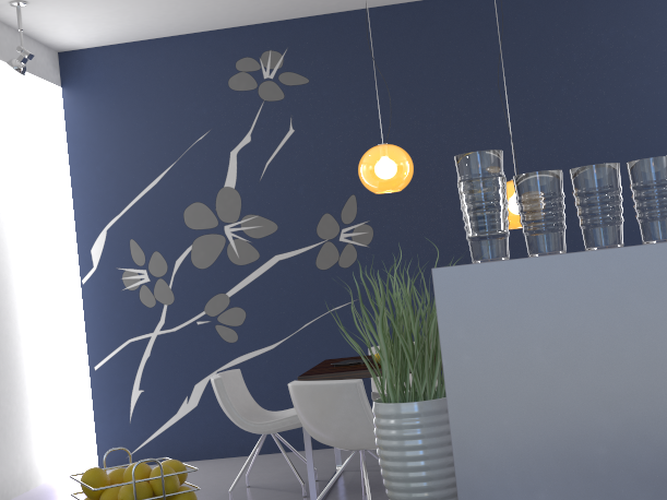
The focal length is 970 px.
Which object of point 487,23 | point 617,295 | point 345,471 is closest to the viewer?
point 617,295

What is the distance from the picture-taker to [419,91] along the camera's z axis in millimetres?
7752

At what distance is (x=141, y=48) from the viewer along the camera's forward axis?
26.5ft

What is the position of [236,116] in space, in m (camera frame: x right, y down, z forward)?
(-0.80, -1.10, 7.96)

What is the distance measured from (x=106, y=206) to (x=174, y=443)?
2.03m

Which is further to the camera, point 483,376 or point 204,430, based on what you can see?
point 204,430

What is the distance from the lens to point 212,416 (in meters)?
7.93

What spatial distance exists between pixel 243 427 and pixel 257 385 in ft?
5.74

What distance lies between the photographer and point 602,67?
7559 millimetres

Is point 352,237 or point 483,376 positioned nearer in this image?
point 483,376

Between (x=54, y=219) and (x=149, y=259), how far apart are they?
105 cm

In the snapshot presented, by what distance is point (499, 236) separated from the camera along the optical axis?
1.37 metres

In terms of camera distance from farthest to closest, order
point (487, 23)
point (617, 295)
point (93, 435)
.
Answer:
1. point (93, 435)
2. point (487, 23)
3. point (617, 295)

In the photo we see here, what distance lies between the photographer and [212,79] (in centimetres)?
799

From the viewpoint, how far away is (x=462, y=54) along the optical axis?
7713 mm

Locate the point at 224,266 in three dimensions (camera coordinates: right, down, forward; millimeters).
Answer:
(-892, 138, 7941)

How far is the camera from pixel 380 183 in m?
6.12

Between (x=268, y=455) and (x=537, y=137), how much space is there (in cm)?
333

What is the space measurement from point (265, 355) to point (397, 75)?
98.4 inches

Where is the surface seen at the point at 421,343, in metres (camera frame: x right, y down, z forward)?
(0.14, 0.15, 1.56)

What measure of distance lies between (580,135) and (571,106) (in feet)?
0.80

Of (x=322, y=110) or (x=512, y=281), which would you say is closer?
(x=512, y=281)

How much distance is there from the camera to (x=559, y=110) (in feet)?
24.9
